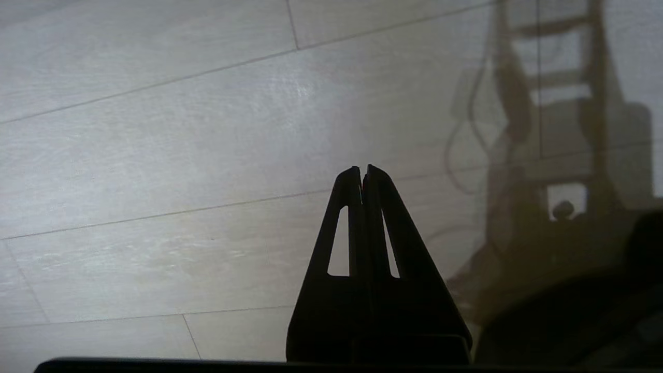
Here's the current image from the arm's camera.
How far off is point (372, 91) from whoever took this picture? about 44.0 centimeters
Given point (162, 156) and point (125, 304), return the one farther from the camera. point (125, 304)
For this image, determine the depth of point (124, 283). about 61.0 centimeters
